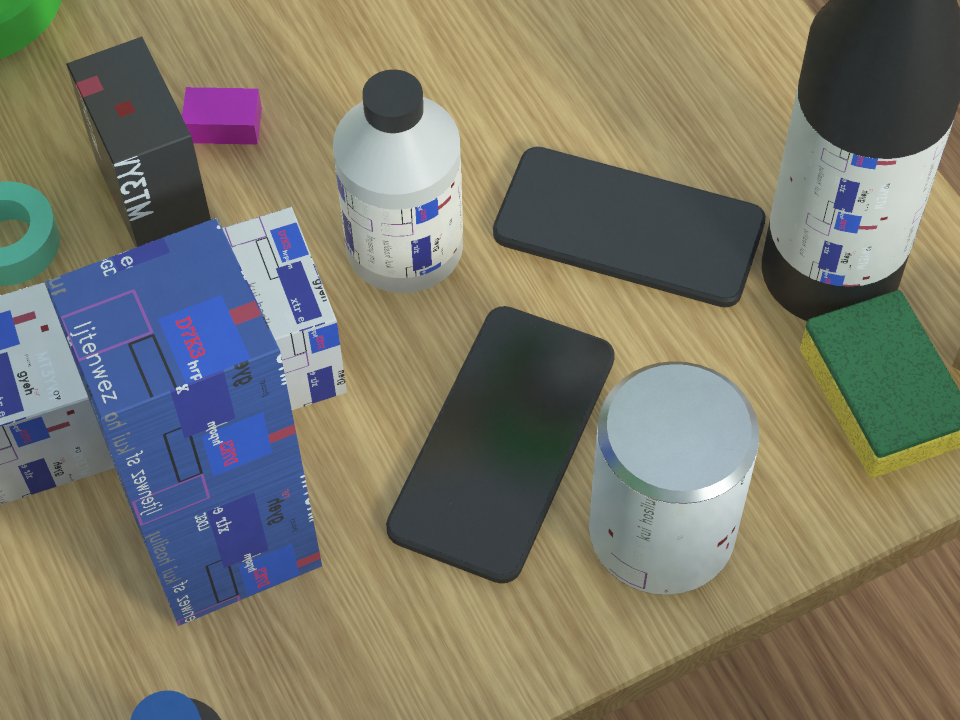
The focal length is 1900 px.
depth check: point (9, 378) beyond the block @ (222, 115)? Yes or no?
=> No
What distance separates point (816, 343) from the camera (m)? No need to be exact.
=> 0.99
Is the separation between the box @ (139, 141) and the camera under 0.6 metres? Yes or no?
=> No
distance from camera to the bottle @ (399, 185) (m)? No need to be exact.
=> 0.96
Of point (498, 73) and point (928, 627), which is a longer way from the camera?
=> point (928, 627)
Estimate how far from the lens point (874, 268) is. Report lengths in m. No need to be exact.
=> 0.98
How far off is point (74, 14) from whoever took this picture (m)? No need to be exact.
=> 1.14
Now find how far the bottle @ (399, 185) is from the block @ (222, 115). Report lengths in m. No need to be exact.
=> 0.17
